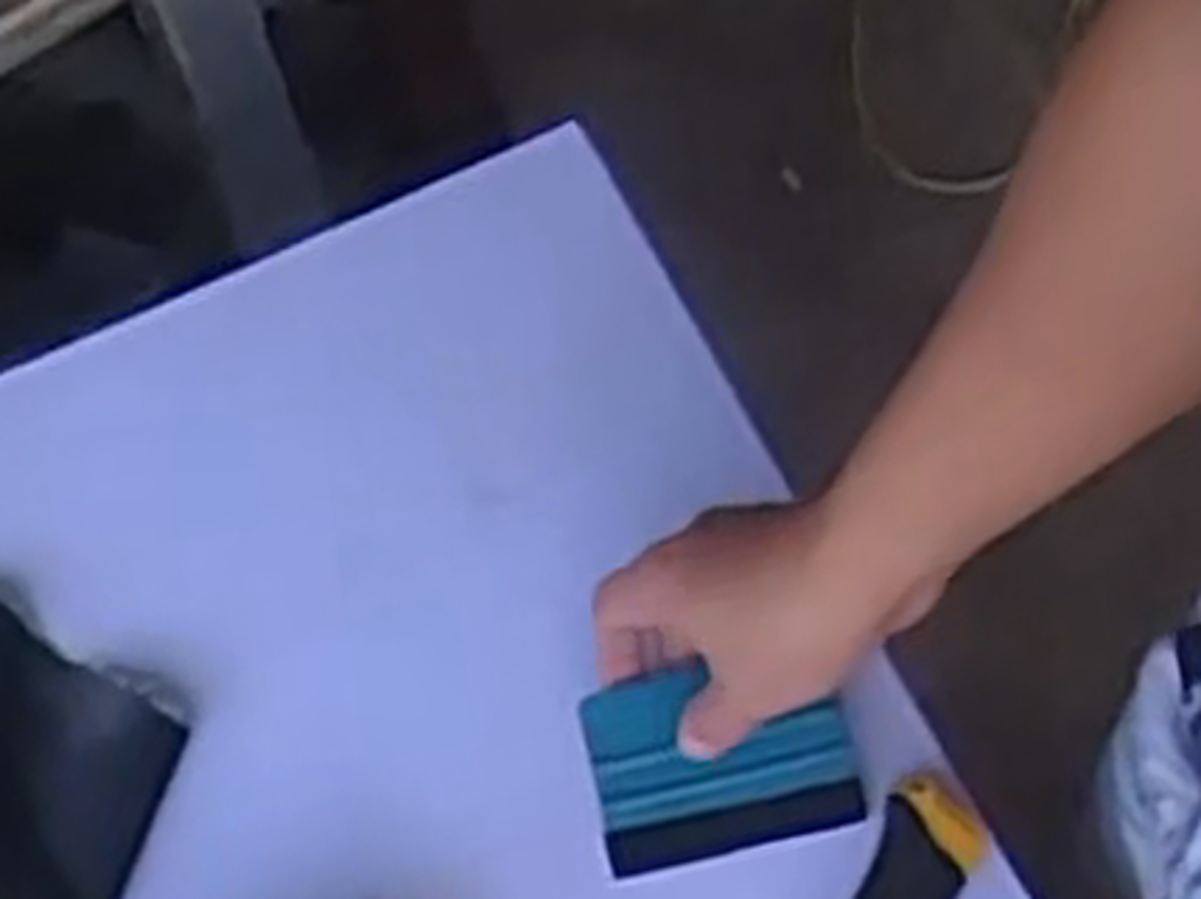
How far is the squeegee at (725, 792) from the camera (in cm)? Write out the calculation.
Endpoints: (594, 785), (852, 723)
Real size ≈ 10.0 cm
Apparent size = √((852 − 594)² + (785 − 723)²) = 265 px
Focal length ≈ 2220 px
Distance from the camera = focal length × real size ÷ apparent size = 2220 × 10.0 ÷ 265 = 83.8 cm
